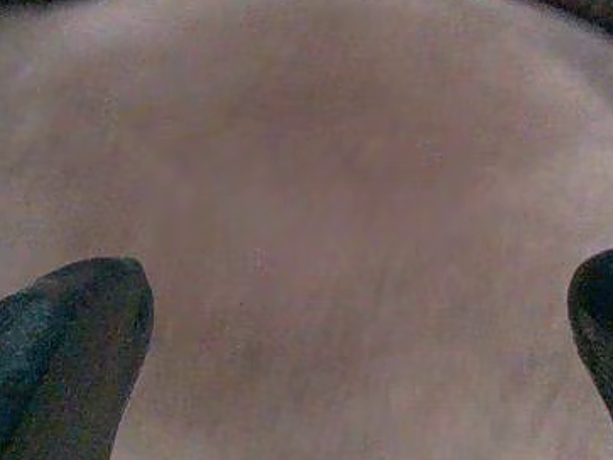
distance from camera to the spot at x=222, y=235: 17.2 inches
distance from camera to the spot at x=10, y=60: 22.1 inches
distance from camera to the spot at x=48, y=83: 20.9 inches
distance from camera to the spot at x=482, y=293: 16.6 inches
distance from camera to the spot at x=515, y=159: 19.2 inches
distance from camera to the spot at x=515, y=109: 20.6 inches
